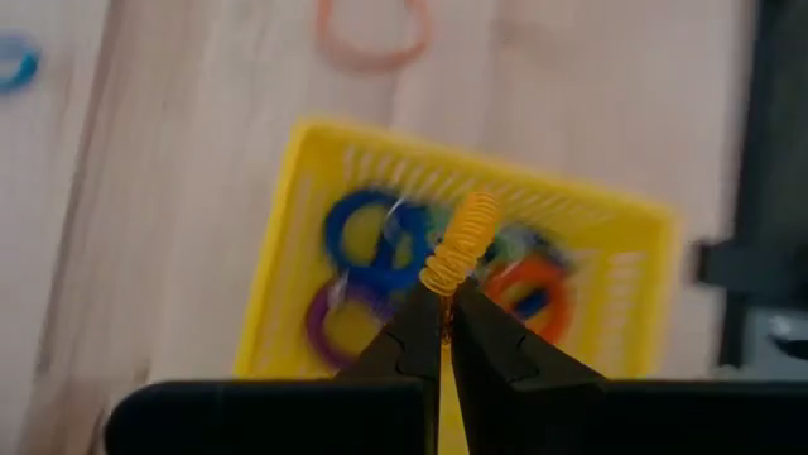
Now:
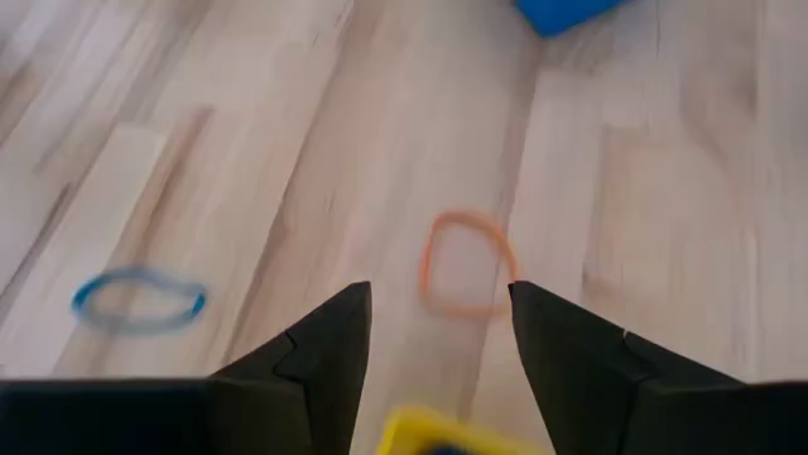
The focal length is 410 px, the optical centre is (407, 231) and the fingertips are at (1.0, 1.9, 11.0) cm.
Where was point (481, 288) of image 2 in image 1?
[390, 35]
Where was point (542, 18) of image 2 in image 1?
out of view
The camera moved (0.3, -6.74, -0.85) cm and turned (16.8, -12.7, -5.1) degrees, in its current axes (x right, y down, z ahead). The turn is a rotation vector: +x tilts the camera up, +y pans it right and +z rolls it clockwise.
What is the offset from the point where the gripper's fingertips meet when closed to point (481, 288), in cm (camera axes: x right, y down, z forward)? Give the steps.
In image 1: (390, 35)
Lens distortion: small
With the camera's turn undone = (390, 35) rotated by (-16.8, 12.7, 5.1) degrees = (491, 169)
Shift in y = 169 - 288 = -119 px
Pixels from centre = 169 - 231 = -62 px
Depth = (focal length × move down - pixels from centre × move ahead) / shift = (410 × (-6.74) - (-62) × (-0.85)) / (-119) = (-2763.4 - 52.7) / (-119) = -2816.1 / (-119) = 23.7 cm
Right of the camera = (x - centre x) × depth / focal length = (481 - 407) × 23.7 / 410 = 4.3 cm
Down from the camera = (y - centre y) × depth / focal length = (288 - 231) × 23.7 / 410 = 3.3 cm
Offset = (right, down, depth) - fingertips = (4.3, 3.3, 23.7) - (1.0, 1.9, 11.0) = (3.3, 1.4, 12.7) cm
Would the fingertips close on that exact spot? no
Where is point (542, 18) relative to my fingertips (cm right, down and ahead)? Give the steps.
In image 1: out of view, so can't triangulate
Estimated depth ≈ 27.3 cm
Right of the camera ≈ 9.1 cm
Down from the camera ≈ -14.3 cm
Offset = (right, down, depth) - fingertips = (9.1, -14.3, 27.3) - (1.0, 1.9, 11.0) = (8.1, -16.2, 16.3) cm
Would the fingertips close on that exact spot? no
